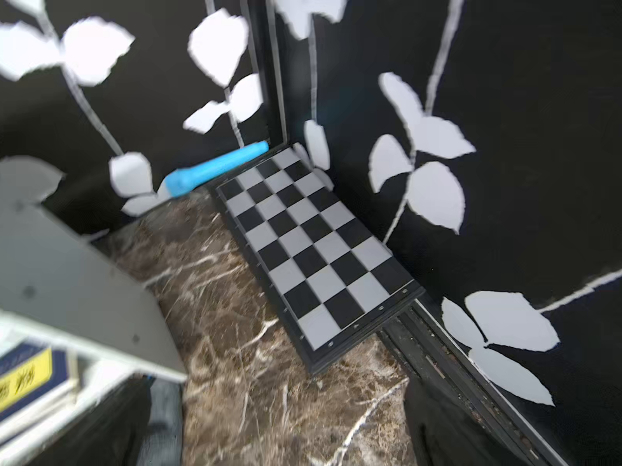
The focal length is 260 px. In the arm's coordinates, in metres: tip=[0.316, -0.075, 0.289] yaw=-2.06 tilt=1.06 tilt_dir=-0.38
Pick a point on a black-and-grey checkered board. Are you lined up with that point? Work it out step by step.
Black-and-grey checkered board: pixel (335, 274)
Where the gripper would land if it went straight down: (319, 416)
Error right in the image ≈ 0.037 m
Error up in the image ≈ 0.159 m
Image right, in the arm's axes = (cos(yaw), sin(yaw)) = (cos(-2.06), sin(-2.06)) = (-0.470, -0.883)
Image up, in the arm's axes = (-sin(yaw), cos(yaw)) = (0.883, -0.470)
Move = error right * image right + error up * image up = 0.037 * (-0.470, -0.883) + 0.159 * (0.883, -0.470) = (0.123, -0.107) m
Goal = tip + move = (0.316, -0.075) + (0.123, -0.107) = (0.439, -0.182) m
Length of the move = sqrt(0.123^2 + (-0.107)^2) = 0.163 m
Lined up (within 0.02 m)? 0.163 >= 0.02, so no
